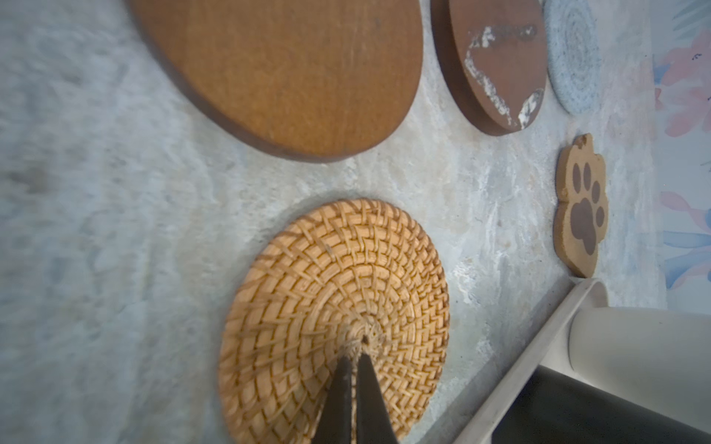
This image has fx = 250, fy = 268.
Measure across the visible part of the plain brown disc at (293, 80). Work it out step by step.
Actual span ≈ 9.2 cm
Edges: (173, 80), (418, 80)
Span in the image = 418 - 173 = 245 px
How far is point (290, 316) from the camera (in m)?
0.087
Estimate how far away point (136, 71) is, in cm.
7.0
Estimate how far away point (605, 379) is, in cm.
20.1
